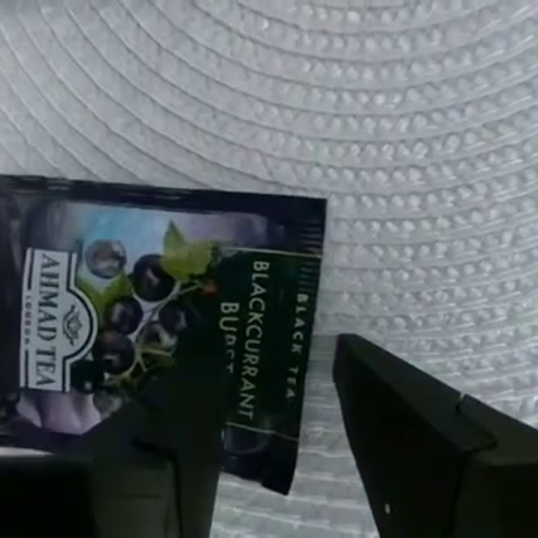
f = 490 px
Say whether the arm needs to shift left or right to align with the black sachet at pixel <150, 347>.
left
